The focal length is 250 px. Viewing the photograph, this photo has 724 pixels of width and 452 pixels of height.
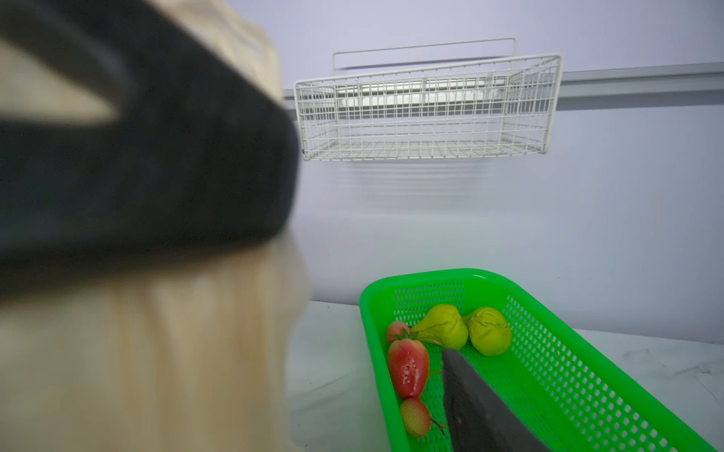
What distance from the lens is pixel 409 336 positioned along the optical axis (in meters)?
0.398

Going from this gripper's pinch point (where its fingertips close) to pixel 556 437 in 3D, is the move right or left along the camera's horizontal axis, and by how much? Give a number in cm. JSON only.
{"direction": "right", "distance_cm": 24.0}

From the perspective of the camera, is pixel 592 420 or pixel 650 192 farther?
pixel 650 192

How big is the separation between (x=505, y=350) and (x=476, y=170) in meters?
0.270

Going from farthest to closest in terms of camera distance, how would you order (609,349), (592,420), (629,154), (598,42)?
1. (609,349)
2. (629,154)
3. (598,42)
4. (592,420)

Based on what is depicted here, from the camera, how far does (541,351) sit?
35.5 cm

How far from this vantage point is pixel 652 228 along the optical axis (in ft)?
1.336

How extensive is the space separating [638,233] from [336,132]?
0.521 meters

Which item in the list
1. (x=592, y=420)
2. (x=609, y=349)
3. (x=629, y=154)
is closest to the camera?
(x=592, y=420)

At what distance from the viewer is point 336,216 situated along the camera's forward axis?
507mm

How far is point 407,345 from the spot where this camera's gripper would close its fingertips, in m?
0.308

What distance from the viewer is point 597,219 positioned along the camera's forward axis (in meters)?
0.418

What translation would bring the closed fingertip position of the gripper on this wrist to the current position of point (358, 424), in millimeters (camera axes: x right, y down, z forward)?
(2, 200, 236)

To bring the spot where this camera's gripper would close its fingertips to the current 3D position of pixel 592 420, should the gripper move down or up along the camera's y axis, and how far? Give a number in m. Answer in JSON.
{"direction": "down", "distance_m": 0.164}

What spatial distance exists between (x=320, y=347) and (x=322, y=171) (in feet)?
0.977

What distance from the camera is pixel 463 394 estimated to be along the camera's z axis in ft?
0.247

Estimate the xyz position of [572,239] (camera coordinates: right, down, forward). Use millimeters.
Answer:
(369, 33, 435)

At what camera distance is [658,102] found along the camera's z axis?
0.353 meters

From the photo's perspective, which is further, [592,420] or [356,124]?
[356,124]

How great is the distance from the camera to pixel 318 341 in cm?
45.6

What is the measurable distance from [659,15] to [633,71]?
0.071m

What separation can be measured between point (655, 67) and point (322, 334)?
60.5 cm

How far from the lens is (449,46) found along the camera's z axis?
37.4 centimetres

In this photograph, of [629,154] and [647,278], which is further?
[647,278]

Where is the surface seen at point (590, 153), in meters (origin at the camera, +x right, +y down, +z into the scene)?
(0.357, -0.093, 0.390)

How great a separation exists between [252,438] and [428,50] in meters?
0.449

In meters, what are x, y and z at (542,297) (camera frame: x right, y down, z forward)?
(0.346, 0.138, 0.477)
